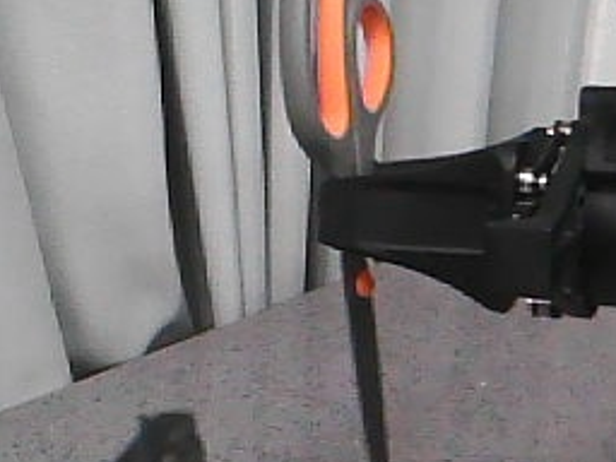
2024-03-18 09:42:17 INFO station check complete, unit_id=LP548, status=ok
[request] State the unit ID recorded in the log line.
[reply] The unit ID is LP548.
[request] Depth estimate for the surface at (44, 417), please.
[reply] ~72.8 centimetres
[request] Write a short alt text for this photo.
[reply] A black robotic gripper holds a pair of orange and dark grey scissors upright in front of pale curtains.
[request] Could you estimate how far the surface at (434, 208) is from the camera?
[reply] ~36.6 centimetres
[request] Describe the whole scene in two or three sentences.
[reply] A black robotic gripper reaching in from the right holds a pair of scissors with dark and orange handles, blades pointing down. Behind it hang pale grey curtains, and below is a speckled greyish surface. Part of a dark object shows at the bottom left edge.
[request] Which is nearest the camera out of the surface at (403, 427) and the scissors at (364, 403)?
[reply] the scissors at (364, 403)
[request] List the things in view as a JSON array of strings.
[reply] ["scissors", "black gripper", "grey curtains", "speckled surface", "dark object at the bottom edge"]
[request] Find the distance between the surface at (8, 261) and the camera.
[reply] ~69.5 centimetres
